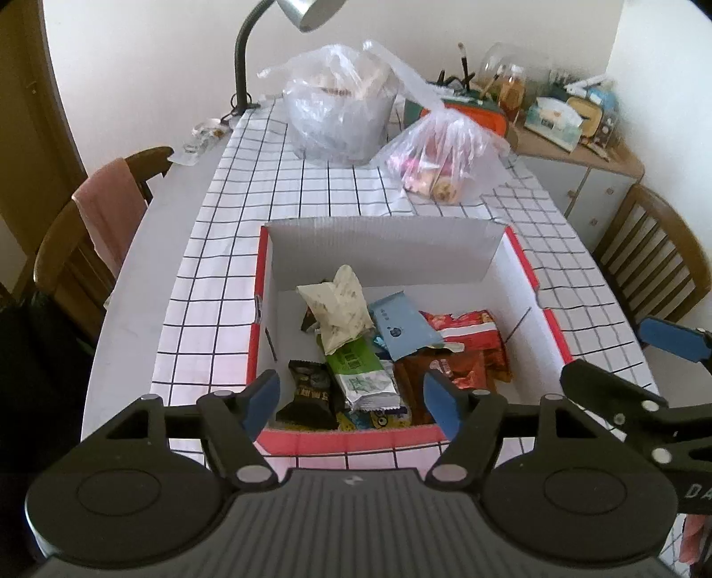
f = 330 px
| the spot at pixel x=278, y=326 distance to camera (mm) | 379 |
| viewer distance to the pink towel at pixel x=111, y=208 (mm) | 566 |
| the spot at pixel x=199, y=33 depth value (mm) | 598 |
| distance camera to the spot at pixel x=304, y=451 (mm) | 274 |
